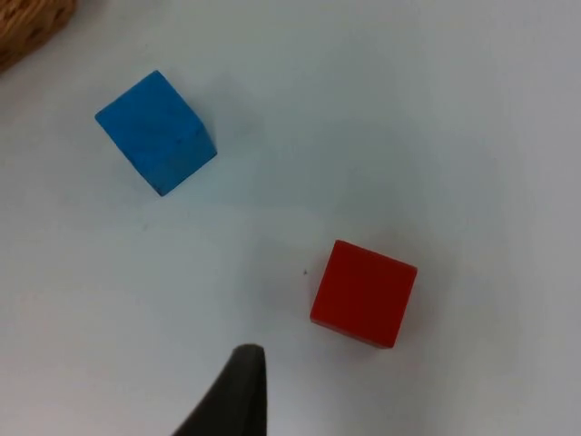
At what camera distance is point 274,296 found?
360mm

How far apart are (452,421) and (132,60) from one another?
32.7 cm

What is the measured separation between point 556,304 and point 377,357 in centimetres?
11.8

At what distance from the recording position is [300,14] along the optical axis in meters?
0.407

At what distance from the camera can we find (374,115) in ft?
1.266

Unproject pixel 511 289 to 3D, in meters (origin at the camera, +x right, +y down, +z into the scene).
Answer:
(0.141, 0.035, 0.354)

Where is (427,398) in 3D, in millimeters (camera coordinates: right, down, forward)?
(84, 101, 341)

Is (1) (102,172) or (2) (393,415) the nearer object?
(2) (393,415)

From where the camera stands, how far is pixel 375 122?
38.5 cm

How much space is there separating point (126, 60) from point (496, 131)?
0.871ft

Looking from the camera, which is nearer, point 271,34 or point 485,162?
point 485,162

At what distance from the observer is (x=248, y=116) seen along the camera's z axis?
39.0 centimetres

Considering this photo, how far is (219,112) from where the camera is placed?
0.392 meters

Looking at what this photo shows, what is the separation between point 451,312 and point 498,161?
0.353 ft

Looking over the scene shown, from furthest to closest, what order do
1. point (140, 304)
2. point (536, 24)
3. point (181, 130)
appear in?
point (536, 24), point (140, 304), point (181, 130)

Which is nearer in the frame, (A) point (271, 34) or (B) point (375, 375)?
(B) point (375, 375)

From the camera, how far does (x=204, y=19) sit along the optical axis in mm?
409

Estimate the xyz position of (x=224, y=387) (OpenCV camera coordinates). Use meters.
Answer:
(-0.011, 0.026, 0.095)

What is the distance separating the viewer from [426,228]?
0.366m

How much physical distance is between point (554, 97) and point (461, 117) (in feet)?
0.212

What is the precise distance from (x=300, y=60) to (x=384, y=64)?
0.197 feet

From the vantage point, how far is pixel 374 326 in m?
0.305

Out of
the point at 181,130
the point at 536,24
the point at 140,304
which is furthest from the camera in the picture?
the point at 536,24
